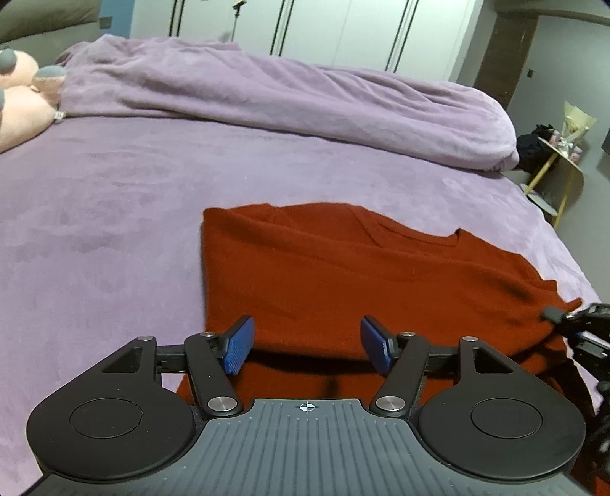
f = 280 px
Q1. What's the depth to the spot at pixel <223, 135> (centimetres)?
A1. 48.7 cm.

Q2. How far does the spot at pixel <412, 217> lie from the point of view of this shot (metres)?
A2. 0.400 m.

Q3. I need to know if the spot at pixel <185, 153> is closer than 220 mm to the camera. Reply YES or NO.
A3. NO.

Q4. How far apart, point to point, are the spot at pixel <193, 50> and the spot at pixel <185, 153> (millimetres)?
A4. 490 mm.

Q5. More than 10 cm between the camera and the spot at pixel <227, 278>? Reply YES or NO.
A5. YES.

